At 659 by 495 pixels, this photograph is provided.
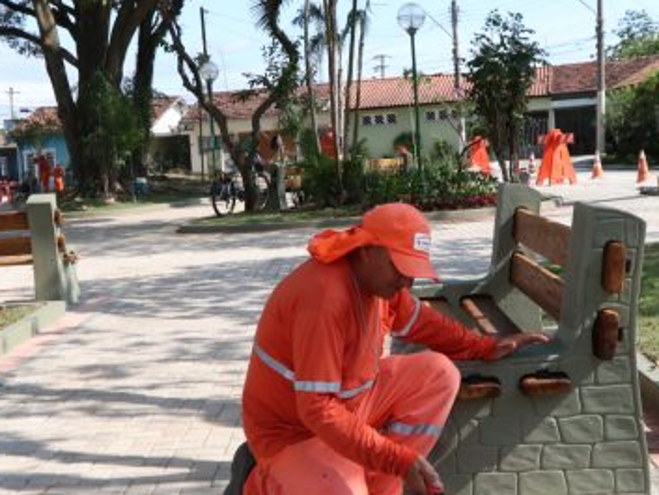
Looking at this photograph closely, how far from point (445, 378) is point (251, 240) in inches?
479

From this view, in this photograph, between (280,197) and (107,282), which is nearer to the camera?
(107,282)

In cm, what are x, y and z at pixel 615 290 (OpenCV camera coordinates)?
(103, 16, 385)

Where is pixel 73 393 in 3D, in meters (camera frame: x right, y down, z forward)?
(-1.54, 0.88, 6.23)

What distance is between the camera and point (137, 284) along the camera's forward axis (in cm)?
1113

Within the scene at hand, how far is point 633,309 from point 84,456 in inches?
103

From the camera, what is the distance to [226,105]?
5947 cm

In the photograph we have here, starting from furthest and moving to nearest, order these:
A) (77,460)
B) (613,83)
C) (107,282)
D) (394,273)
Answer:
(613,83)
(107,282)
(77,460)
(394,273)

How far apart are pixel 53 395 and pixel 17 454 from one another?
1.20 m

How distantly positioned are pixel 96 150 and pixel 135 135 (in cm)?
116

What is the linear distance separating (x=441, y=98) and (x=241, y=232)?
40724 mm

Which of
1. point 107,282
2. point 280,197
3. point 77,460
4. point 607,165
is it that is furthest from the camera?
point 607,165

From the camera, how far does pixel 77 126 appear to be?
95.0ft

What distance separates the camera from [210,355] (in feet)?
23.4

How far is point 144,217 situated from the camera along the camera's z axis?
23.9 metres

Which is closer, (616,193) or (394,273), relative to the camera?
(394,273)

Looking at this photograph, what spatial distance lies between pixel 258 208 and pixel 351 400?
17796 millimetres

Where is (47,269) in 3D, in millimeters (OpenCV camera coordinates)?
(-2496, 198, 9168)

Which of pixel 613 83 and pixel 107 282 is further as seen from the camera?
pixel 613 83

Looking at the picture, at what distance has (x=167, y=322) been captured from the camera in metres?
8.58

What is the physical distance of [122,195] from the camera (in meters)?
30.5

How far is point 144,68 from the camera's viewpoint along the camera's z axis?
3376 cm

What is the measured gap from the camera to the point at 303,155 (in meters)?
22.2
